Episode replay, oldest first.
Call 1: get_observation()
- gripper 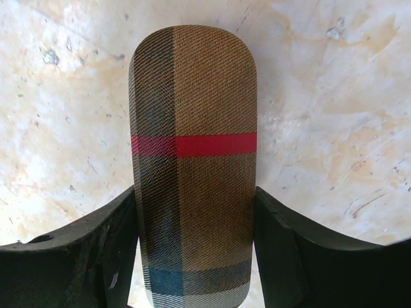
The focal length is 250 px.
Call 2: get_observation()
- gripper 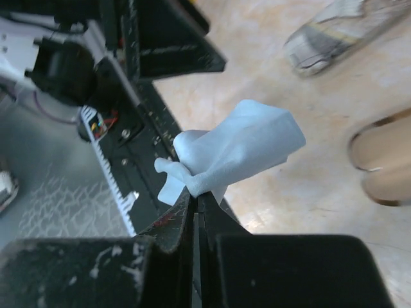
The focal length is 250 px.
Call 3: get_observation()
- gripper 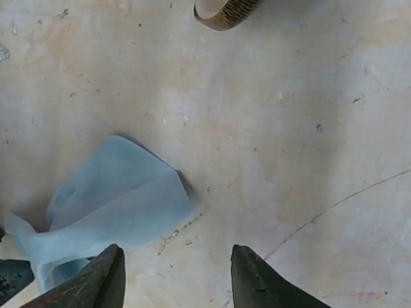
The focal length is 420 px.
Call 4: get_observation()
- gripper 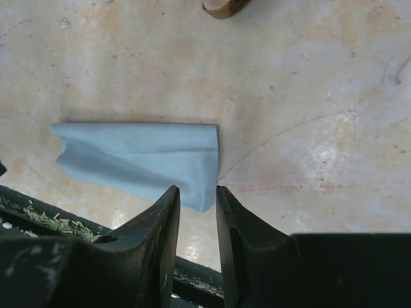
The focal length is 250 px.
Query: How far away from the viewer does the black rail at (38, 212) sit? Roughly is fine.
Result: ~11 inches
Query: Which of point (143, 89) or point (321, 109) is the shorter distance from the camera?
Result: Point (321, 109)
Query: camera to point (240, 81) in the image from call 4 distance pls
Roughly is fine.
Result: ~7 inches
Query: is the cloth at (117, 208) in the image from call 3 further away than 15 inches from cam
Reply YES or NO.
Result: NO
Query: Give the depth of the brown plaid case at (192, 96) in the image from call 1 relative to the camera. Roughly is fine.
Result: ~4 inches
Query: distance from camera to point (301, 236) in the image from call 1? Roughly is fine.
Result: ~3 inches
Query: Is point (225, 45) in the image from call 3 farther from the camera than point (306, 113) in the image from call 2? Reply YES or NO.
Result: NO
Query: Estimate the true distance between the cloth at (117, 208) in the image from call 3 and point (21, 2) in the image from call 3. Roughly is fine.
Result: ~4 inches
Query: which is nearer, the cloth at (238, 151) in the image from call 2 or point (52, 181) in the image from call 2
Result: The cloth at (238, 151) in the image from call 2
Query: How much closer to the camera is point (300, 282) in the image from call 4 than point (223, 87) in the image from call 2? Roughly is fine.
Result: 14 inches
